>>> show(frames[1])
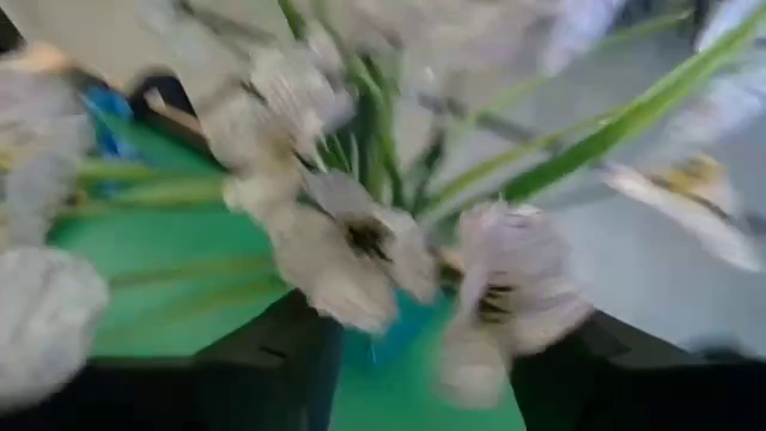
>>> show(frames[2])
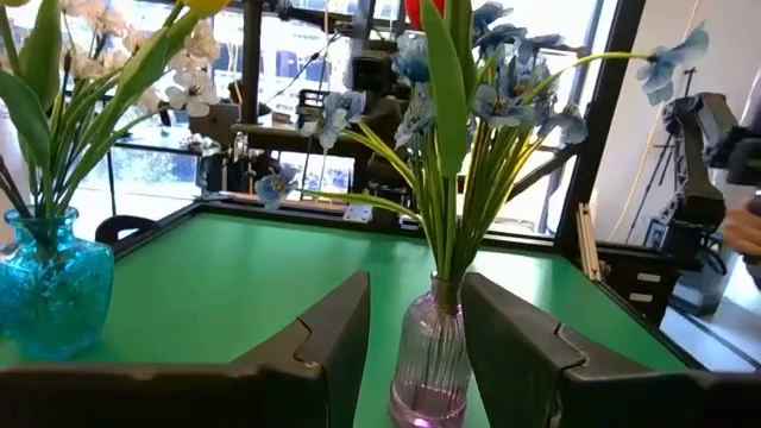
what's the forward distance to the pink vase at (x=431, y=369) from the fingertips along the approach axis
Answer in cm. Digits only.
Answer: 14.0
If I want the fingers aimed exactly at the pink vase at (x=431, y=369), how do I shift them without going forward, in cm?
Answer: right by 2.5 and down by 15.3
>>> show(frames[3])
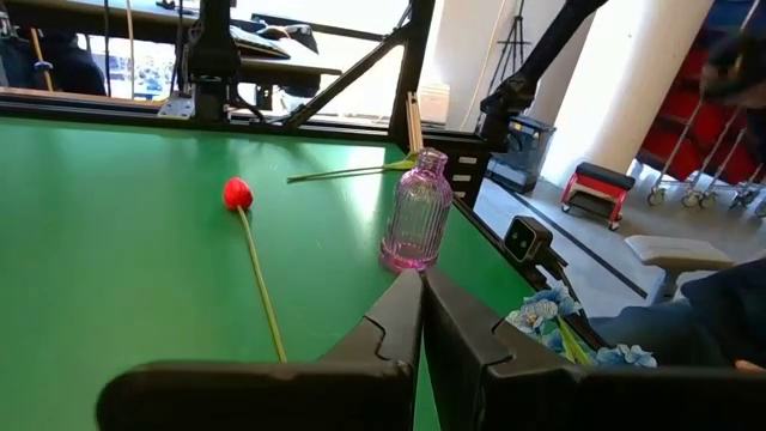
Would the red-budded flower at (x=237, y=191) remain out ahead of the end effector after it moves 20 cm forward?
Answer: yes
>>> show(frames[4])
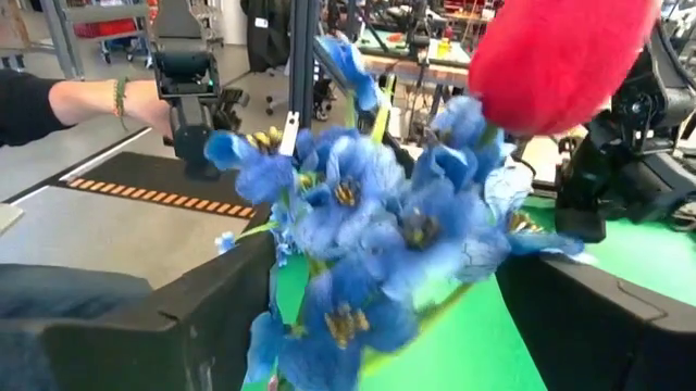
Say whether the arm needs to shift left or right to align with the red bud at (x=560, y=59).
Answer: right
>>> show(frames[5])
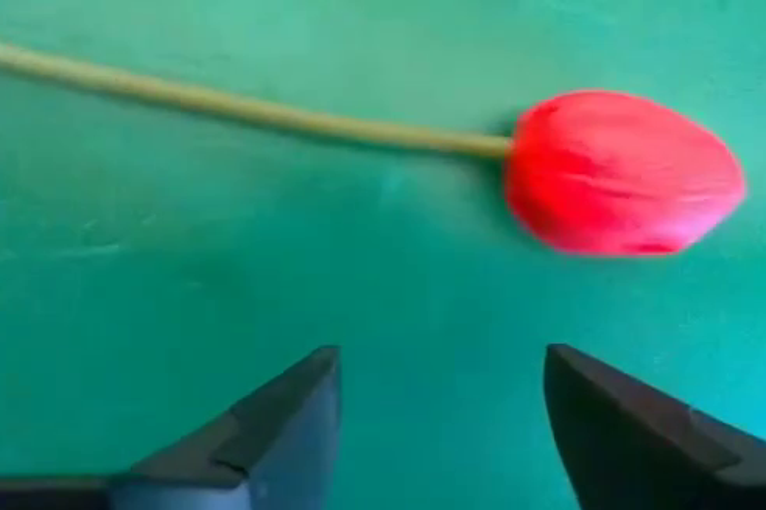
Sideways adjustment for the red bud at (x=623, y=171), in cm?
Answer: right by 3.9
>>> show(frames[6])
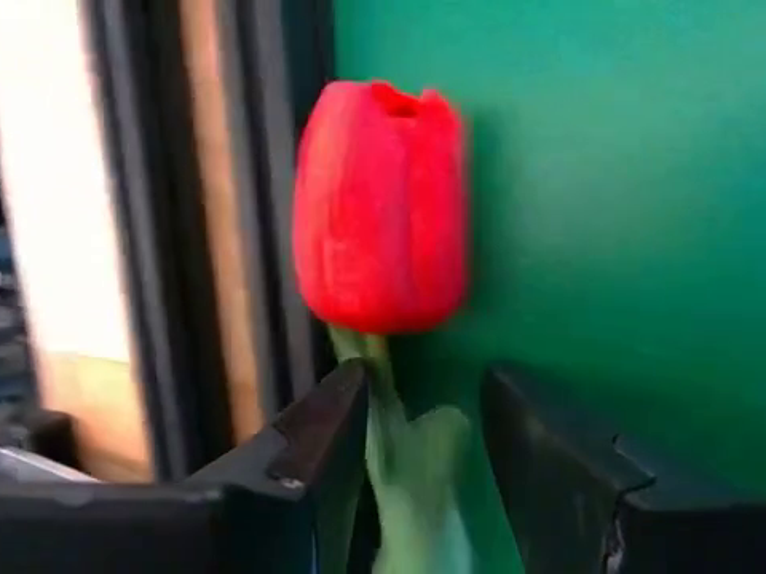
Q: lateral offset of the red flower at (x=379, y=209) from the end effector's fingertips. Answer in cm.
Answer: left by 0.7
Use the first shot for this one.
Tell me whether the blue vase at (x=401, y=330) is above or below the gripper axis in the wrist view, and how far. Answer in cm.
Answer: down by 14.7
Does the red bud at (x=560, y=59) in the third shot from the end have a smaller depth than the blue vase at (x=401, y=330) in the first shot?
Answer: yes
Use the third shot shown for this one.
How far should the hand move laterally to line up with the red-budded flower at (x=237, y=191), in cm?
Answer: left by 19.0
